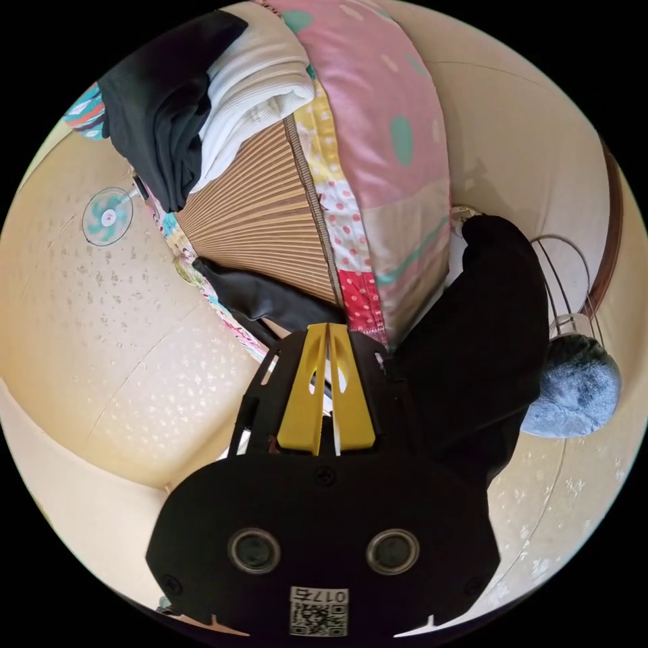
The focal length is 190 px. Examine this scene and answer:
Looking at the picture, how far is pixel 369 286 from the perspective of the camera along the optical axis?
9.75 inches

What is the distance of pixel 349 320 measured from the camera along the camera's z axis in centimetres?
31.0

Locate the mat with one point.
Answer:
(263, 222)

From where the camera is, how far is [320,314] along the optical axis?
1.082 feet

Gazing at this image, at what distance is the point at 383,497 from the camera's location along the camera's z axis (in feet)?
0.128

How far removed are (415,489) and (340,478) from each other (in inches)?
0.88

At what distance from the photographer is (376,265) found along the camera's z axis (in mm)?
226

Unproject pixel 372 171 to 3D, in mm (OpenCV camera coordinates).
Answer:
(48, -162, 149)

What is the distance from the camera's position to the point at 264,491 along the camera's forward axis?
0.040 meters

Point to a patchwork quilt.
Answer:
(378, 101)

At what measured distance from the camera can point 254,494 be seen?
0.129ft

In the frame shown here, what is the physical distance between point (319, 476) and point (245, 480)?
0.072 ft

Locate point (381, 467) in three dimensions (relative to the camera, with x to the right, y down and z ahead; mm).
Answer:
(17, 40, 46)

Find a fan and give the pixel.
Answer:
(107, 216)

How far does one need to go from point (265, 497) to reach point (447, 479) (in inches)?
2.10

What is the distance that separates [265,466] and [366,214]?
0.222 meters

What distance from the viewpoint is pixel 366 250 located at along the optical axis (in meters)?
0.209
